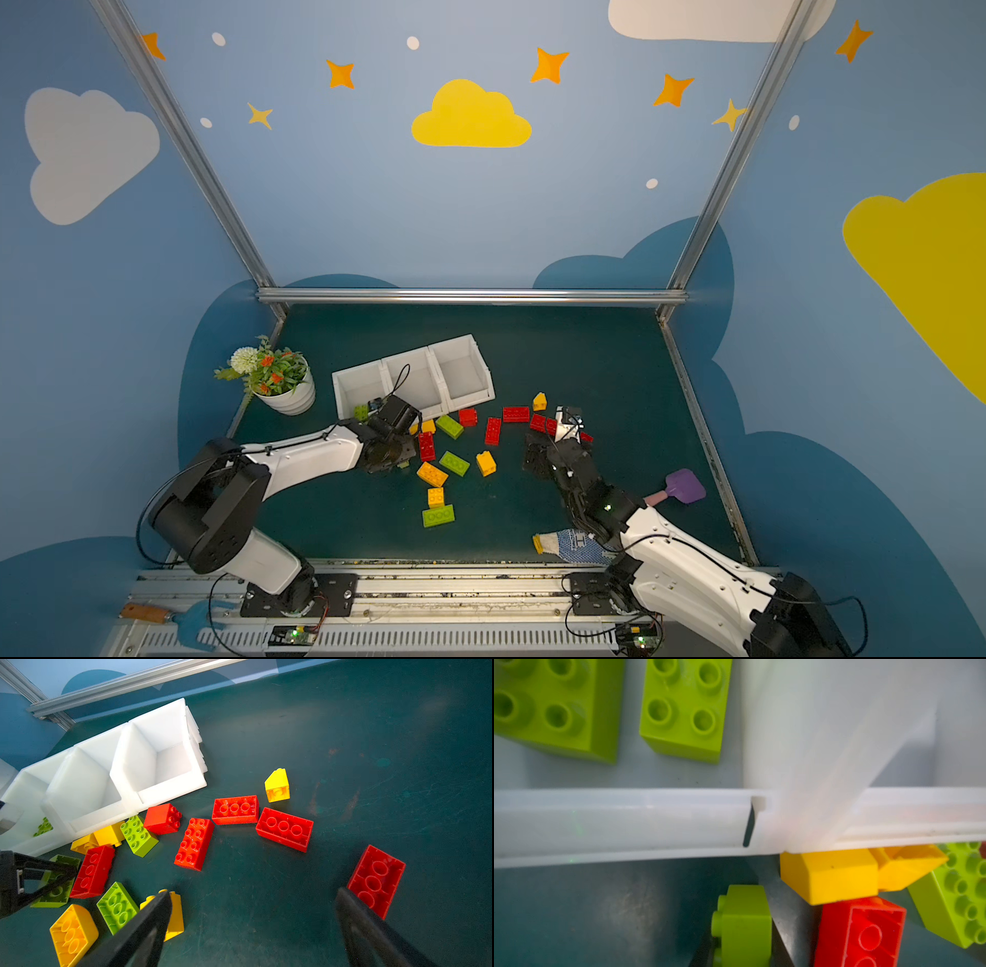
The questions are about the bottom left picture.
The left-right offset of the red brick at pixel (376, 880) with respect to the end effector is 0.125 meters to the right.
Only counting the approach direction, the red brick at pixel (376, 880) is forward of the fingertip plane by 0.052 meters.
Compared with the fingertips, the containers at pixel (170, 790) sit off to the side by 0.120 meters to the left.
The fingertips would draw even with the legos at pixel (195, 843) after a forward move of 0.122 meters.
Along where the gripper points, the separation between its tips and the yellow sloped brick at pixel (277, 785) is 0.158 meters.
Looking through the camera, the containers at pixel (170, 790) are about 0.279 meters away.
